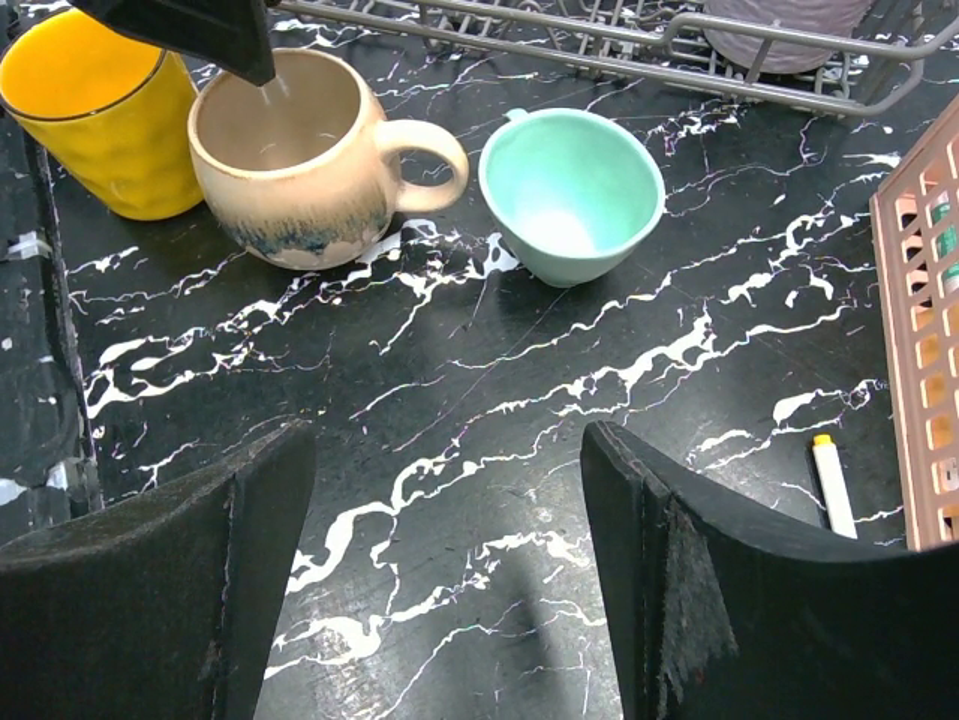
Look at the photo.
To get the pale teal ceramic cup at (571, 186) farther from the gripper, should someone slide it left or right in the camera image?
right

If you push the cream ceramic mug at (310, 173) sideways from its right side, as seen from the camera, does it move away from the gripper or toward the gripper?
away from the gripper

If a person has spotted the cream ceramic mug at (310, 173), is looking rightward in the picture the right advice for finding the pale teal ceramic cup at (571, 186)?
yes

